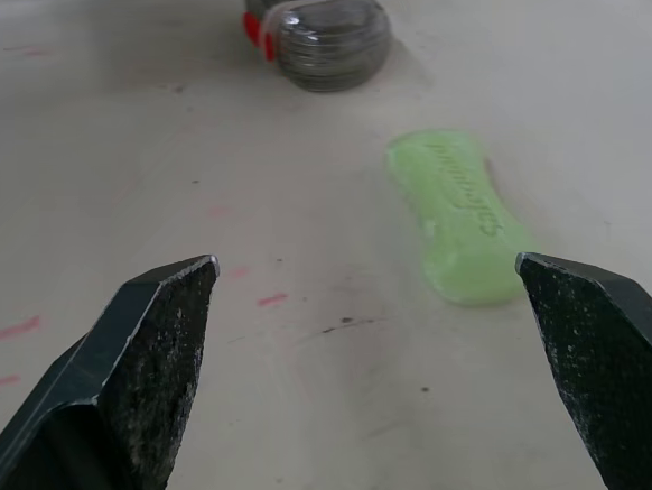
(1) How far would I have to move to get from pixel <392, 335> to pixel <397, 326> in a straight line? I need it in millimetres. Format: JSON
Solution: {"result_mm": 4}
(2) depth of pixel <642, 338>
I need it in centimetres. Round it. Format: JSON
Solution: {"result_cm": 6}
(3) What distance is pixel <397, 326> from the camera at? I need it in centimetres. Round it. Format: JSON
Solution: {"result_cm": 17}
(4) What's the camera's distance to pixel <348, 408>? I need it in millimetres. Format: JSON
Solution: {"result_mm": 149}
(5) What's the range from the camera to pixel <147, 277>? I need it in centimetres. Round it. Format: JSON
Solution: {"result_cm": 8}
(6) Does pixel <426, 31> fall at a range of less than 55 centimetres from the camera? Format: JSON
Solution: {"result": true}
